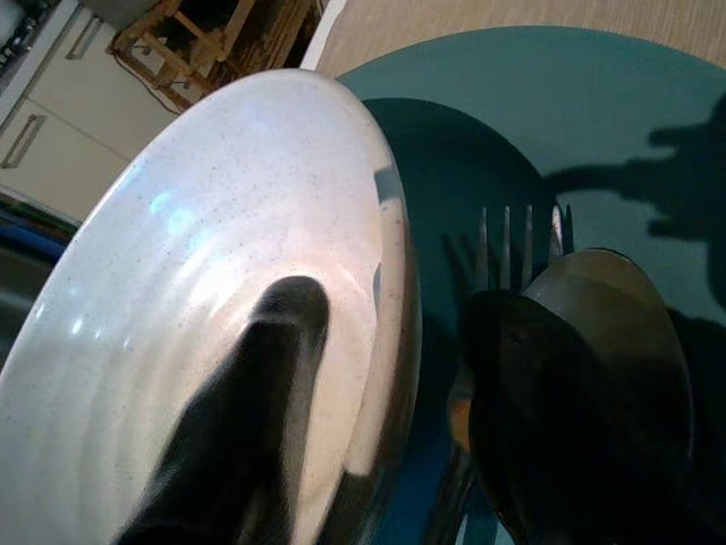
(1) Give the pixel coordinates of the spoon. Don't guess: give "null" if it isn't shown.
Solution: (626, 324)
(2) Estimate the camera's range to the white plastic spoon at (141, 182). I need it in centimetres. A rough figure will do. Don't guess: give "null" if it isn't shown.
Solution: null
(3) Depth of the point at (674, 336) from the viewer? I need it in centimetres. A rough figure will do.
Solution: 9 cm
